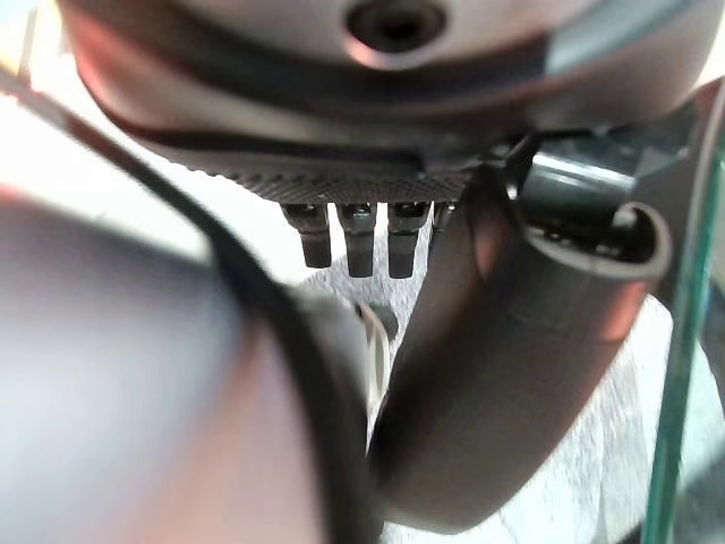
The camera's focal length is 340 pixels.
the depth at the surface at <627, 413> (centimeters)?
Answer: 57.2cm
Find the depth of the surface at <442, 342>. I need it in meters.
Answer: 0.065m
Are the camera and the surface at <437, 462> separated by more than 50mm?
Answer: yes
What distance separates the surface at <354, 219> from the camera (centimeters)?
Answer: 13.7cm
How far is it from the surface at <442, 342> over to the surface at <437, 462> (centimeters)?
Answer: 3.1cm
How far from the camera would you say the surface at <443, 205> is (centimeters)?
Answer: 12.5cm
